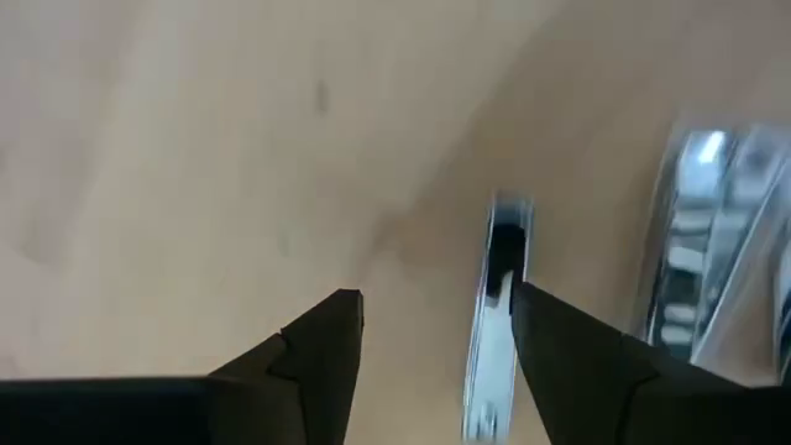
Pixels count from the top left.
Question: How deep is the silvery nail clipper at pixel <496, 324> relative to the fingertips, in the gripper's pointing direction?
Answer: roughly 13 mm

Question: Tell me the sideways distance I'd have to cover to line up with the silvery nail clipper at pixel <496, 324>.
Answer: 21 mm to the right

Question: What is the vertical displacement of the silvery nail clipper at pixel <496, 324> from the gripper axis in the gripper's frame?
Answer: 18 mm down

